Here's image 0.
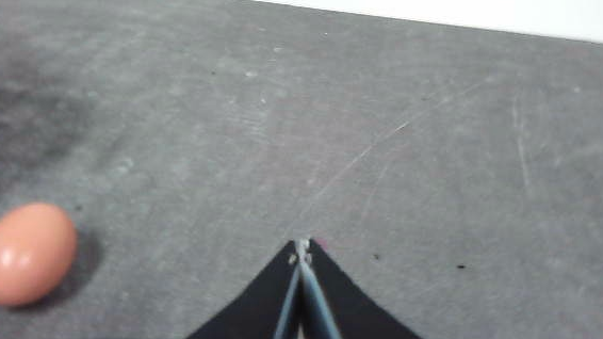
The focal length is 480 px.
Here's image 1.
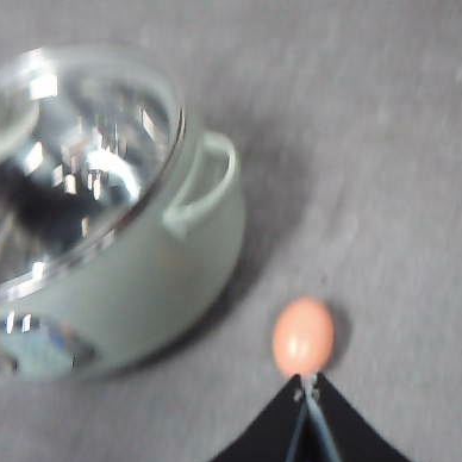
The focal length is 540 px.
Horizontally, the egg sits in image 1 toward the right.
